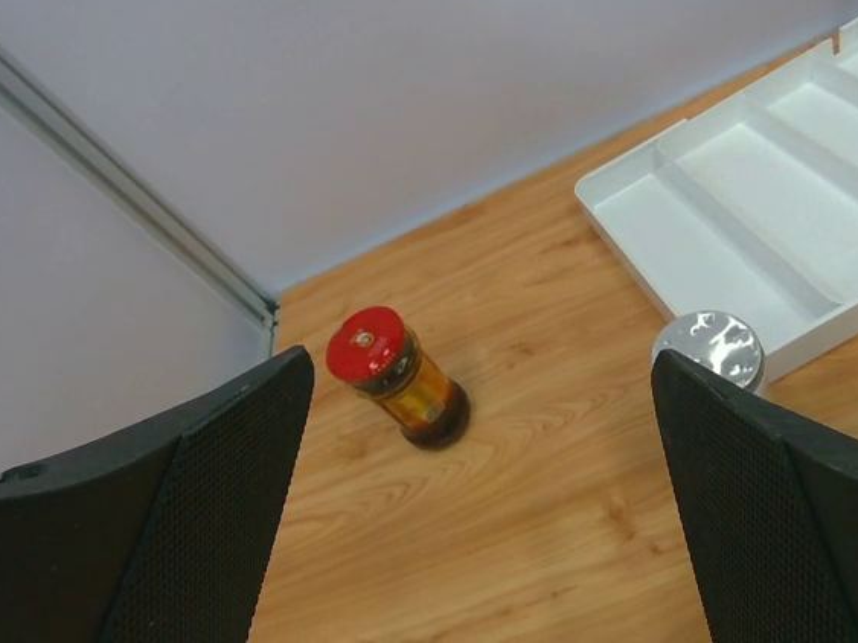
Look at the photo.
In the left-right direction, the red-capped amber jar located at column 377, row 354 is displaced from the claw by 80 millimeters left.
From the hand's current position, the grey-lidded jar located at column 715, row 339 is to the right.
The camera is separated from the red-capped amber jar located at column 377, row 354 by 436 millimeters.
